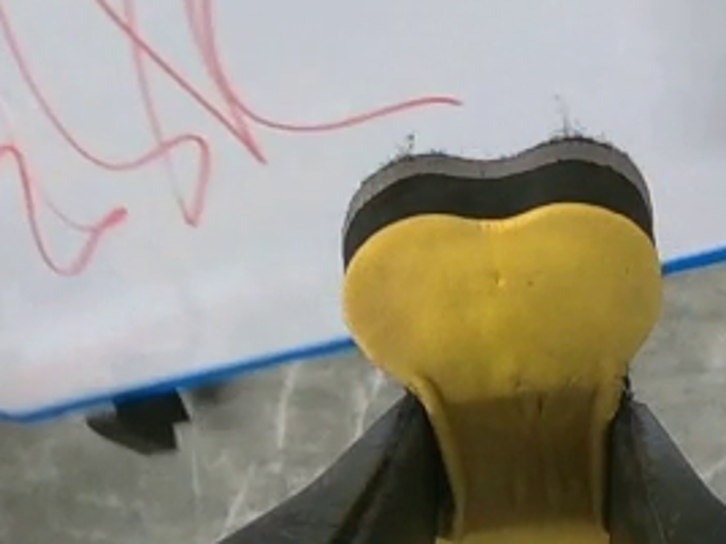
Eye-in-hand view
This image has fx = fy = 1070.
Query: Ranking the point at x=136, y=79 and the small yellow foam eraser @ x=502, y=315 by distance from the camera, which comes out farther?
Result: It would be the point at x=136, y=79.
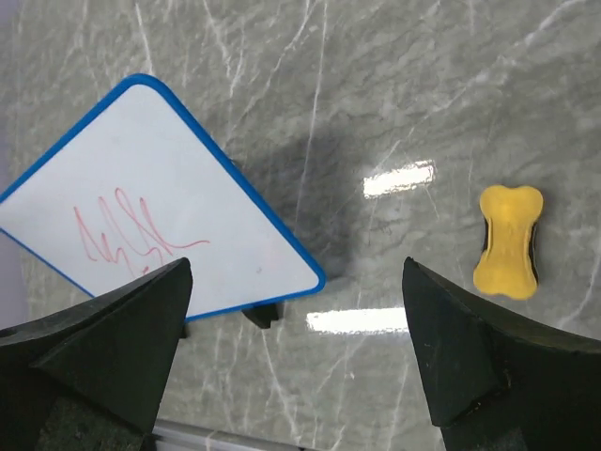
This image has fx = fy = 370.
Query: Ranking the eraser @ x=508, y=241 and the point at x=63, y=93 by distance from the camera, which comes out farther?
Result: It would be the point at x=63, y=93.
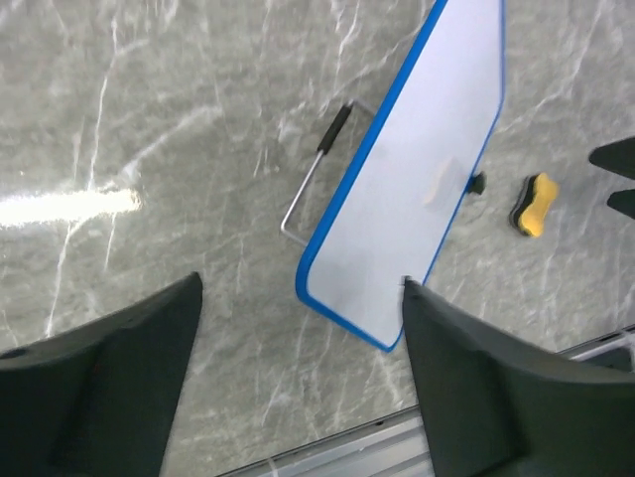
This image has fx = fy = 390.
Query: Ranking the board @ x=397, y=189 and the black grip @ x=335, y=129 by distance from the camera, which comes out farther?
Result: It would be the black grip.
